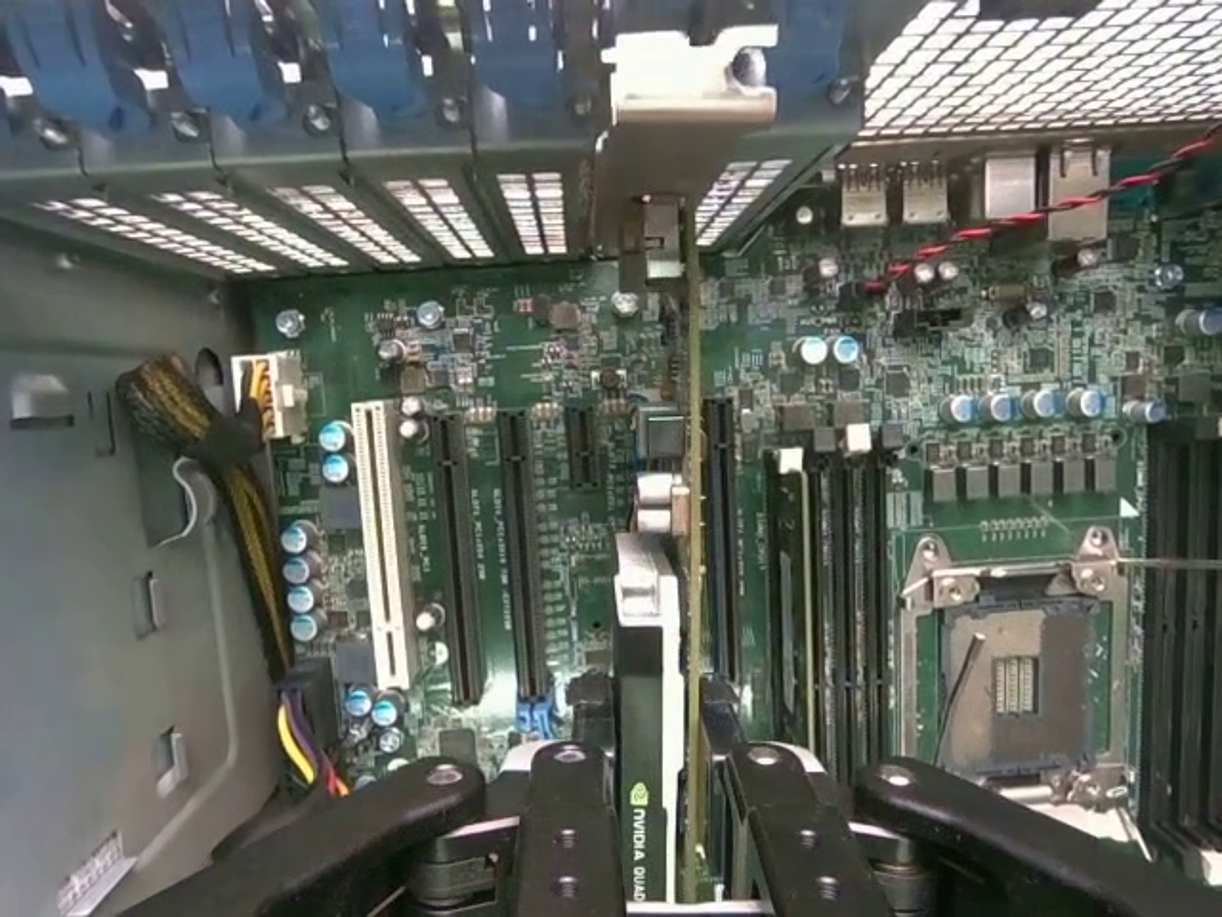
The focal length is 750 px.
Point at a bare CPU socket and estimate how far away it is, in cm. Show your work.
Location: (1012, 669)
Endpoints: (1019, 775), (1021, 603)
Size in pixels = sqrt((1021 - 1019)^2 + (775 - 603)^2) = 172 px
Physical size: about 5.8 cm
Depth = focal length * physical size / size in pixels = 750 * 5.8 / 172 = 25.3 cm
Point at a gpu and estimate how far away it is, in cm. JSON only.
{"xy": [650, 612], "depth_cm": 13.0}
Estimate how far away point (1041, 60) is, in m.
0.14
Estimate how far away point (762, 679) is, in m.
0.24
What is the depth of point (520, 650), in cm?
23.3
